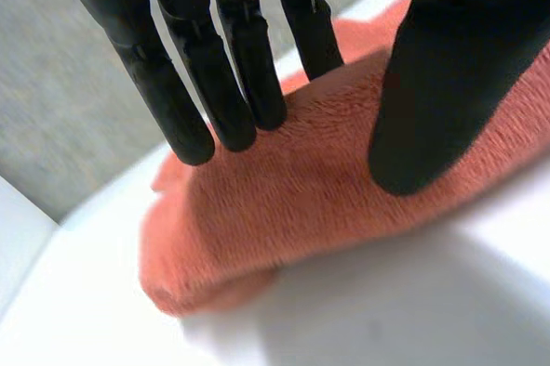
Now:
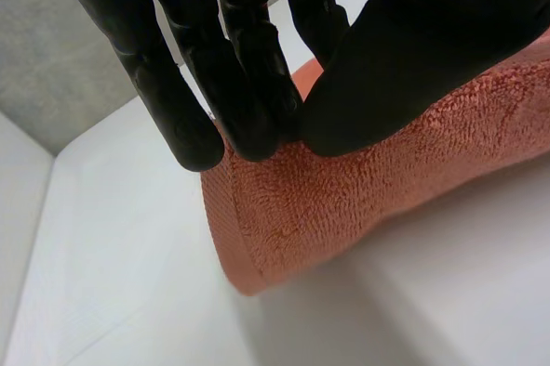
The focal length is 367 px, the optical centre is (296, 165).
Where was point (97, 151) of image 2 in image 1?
[96, 217]
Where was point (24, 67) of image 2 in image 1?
[29, 124]
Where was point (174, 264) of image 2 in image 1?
out of view
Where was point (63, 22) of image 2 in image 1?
[71, 72]
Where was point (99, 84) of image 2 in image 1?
[110, 138]
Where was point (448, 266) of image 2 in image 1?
out of view
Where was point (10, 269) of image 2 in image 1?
out of view
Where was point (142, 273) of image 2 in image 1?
out of view
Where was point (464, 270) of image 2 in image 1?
out of view
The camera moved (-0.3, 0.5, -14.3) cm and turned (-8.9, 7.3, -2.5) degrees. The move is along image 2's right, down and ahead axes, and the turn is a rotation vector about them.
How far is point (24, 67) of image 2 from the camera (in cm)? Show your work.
In image 1: (29, 124)
Lens distortion: small
Without the rotation = (29, 124) rotated by (8.9, -7.3, 2.5) degrees = (-58, 42)
Shift in x = -58 - 24 = -82 px
Pixels from centre = -58 - 296 = -354 px
Depth = (focal length * move right - pixels from centre * move ahead) / shift = (367 * (-0.3) - (-354) * (-14.3)) / (-82) = (-110.1 - 5062.2) / (-82) = -5172.3 / (-82) = 63.1 cm
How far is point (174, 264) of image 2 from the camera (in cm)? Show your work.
In image 1: out of view, so can't triangulate
Depth by eye: about 33.1 cm
